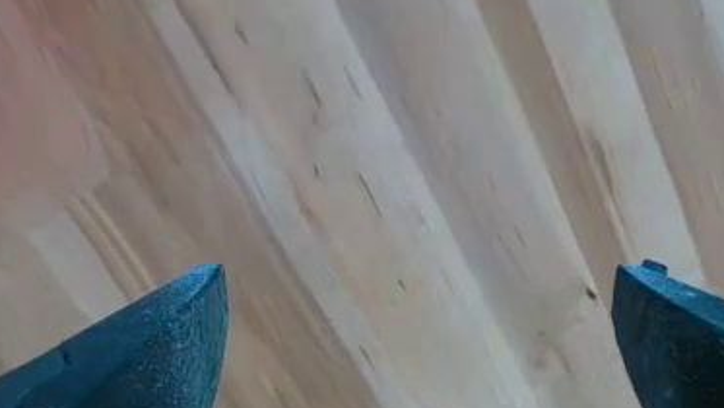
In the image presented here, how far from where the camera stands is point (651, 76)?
0.233 metres

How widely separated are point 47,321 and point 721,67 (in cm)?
27.1

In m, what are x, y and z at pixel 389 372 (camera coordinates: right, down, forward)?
(0.011, 0.069, 0.260)

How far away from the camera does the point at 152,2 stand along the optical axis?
7.95 inches

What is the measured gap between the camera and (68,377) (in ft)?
0.222

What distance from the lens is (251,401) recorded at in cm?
25.6

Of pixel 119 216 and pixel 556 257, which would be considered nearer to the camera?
pixel 119 216

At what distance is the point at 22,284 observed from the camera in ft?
0.744

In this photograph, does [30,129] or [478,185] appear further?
[478,185]

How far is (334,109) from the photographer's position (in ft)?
0.727

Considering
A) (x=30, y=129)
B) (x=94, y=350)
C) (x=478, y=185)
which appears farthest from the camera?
(x=478, y=185)

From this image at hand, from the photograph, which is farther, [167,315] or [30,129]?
[30,129]

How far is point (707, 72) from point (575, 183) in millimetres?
65

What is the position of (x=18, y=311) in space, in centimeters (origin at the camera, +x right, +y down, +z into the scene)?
(-12.6, 3.9, 23.0)

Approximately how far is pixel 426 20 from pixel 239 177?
86 mm

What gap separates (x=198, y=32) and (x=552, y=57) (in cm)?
12.5

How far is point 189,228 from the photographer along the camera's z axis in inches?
9.00

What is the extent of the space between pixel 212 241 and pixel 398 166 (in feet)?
0.242

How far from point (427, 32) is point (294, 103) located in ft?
0.174

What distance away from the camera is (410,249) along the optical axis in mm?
243

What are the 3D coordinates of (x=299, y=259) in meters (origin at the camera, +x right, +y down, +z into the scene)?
(-0.023, 0.021, 0.239)

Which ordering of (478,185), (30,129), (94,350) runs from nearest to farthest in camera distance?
(94,350)
(30,129)
(478,185)

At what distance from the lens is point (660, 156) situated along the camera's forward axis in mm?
245
